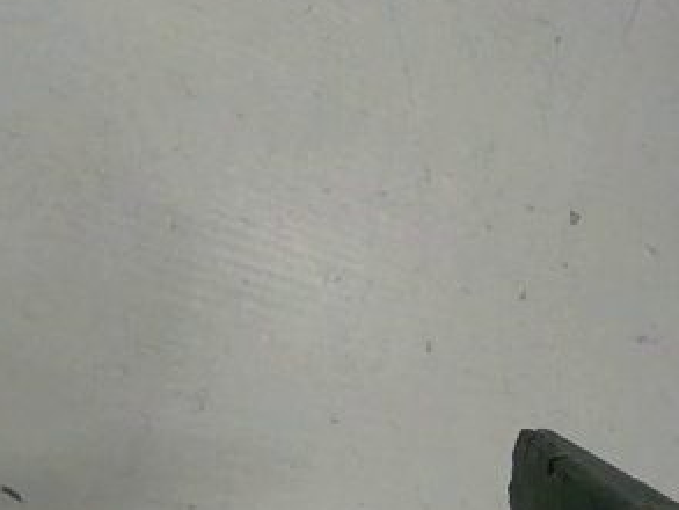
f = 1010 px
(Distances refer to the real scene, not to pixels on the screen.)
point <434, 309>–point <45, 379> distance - 4.4 in
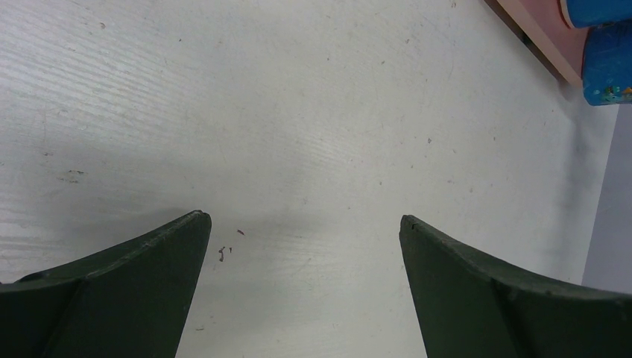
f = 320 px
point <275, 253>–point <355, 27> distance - 6.4 in
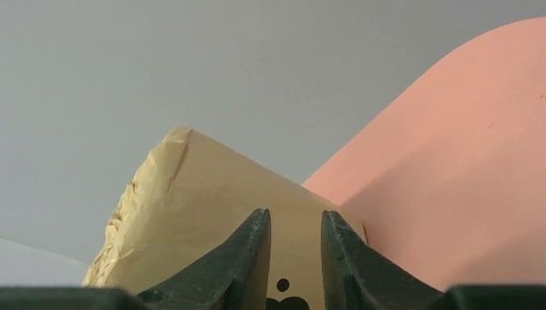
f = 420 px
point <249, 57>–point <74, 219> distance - 19.8 in
